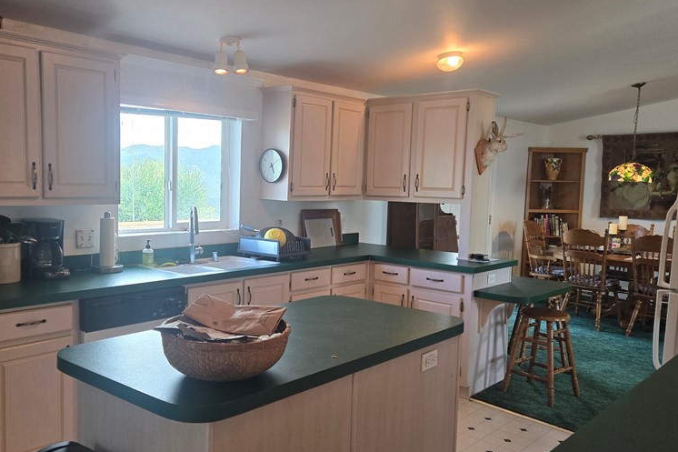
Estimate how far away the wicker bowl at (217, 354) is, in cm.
180.4
